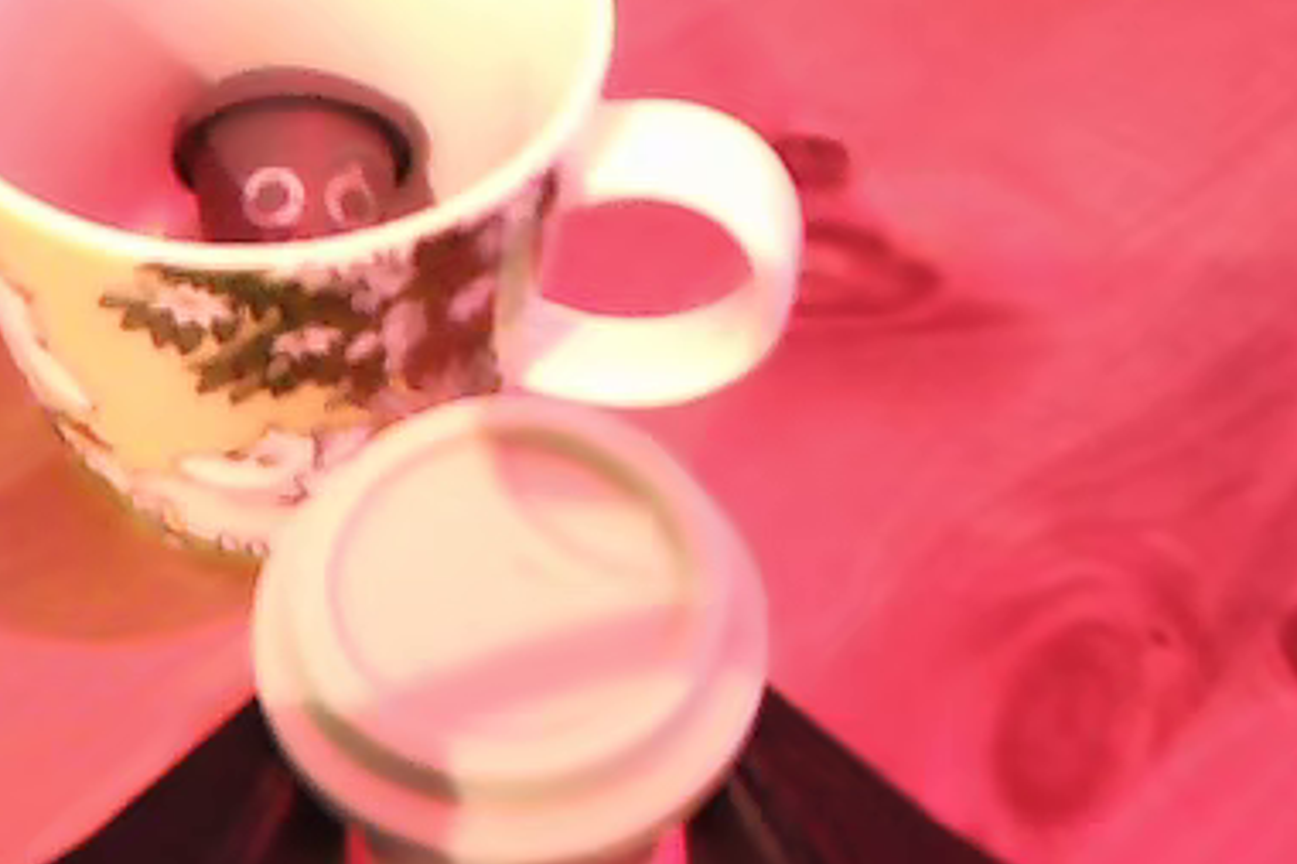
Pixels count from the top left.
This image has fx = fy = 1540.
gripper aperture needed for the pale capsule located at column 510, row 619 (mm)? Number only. 35
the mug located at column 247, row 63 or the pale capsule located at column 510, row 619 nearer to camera pale capsule
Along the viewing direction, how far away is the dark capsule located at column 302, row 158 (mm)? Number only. 221
